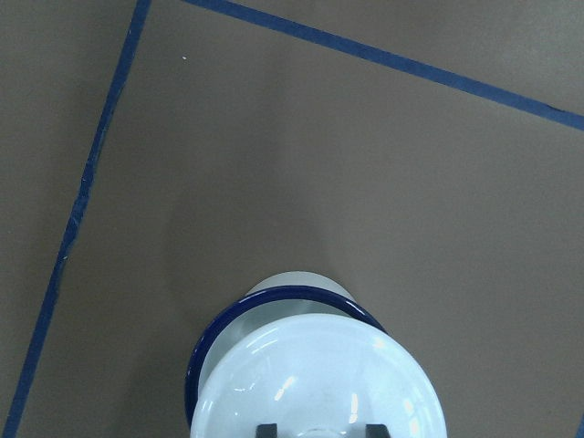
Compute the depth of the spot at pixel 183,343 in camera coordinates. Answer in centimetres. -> 30.8 cm
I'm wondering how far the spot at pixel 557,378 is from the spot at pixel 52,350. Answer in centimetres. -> 36.8 cm
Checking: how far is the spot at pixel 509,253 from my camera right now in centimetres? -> 30.1 cm
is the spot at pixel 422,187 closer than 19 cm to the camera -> nope
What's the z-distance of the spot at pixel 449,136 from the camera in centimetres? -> 30.0 cm
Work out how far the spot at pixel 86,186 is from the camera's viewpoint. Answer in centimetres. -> 30.8 cm
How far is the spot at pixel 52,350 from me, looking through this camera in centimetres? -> 31.2 cm
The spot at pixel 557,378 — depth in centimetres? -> 30.3 cm
